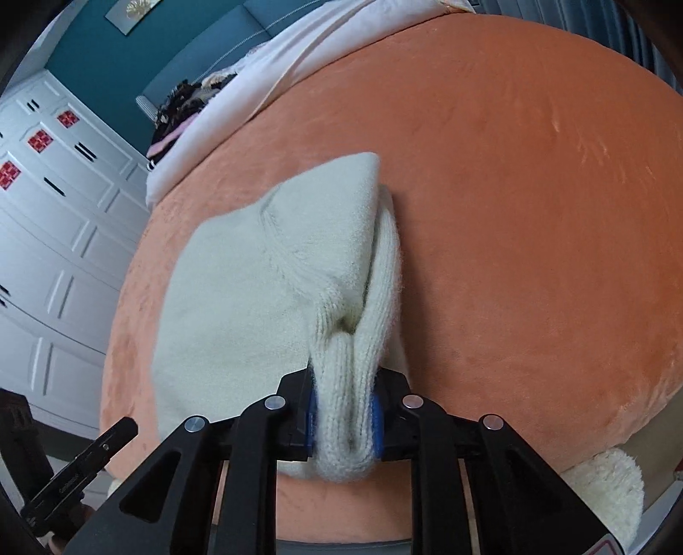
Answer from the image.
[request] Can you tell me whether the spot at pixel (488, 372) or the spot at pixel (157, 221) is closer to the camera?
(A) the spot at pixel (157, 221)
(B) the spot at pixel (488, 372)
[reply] (B)
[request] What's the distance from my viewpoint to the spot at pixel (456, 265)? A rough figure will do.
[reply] 7 inches
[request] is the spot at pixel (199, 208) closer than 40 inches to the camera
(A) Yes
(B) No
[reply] (A)
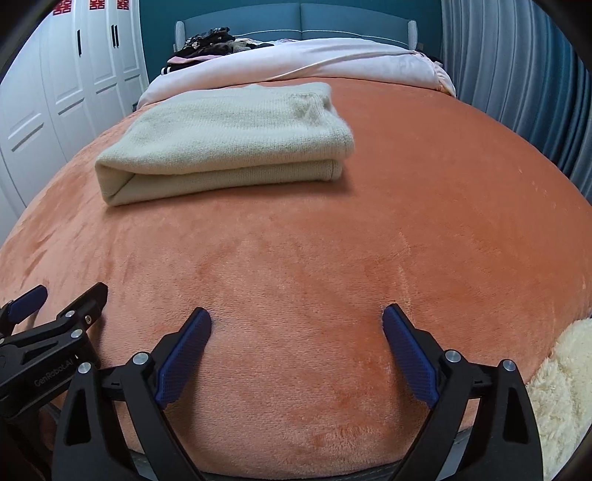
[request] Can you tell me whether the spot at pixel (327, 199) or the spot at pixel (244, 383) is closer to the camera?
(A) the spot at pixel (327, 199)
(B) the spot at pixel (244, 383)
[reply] (B)
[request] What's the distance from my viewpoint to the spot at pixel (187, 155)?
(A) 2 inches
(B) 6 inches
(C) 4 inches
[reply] (B)
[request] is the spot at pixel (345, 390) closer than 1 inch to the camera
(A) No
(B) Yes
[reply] (A)
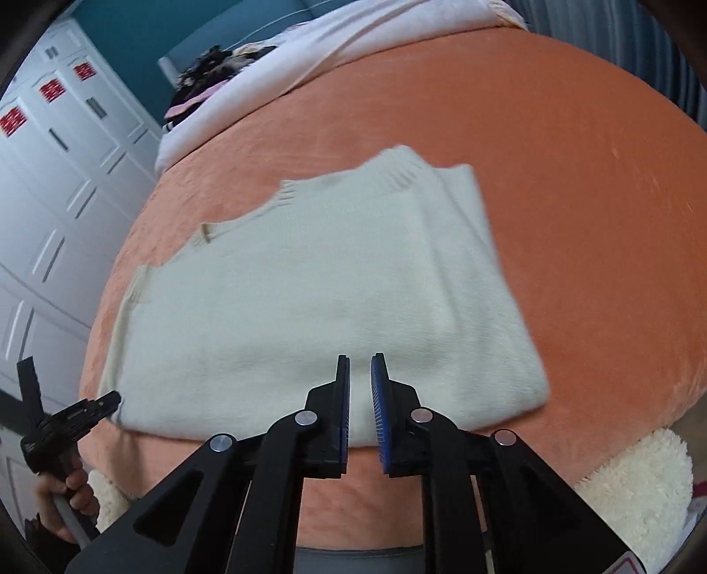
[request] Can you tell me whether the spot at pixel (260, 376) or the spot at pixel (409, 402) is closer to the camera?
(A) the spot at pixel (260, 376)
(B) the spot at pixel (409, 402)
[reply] (B)
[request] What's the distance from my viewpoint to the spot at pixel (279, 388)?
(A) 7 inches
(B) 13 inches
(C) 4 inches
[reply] (A)
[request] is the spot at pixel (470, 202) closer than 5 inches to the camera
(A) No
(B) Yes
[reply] (A)
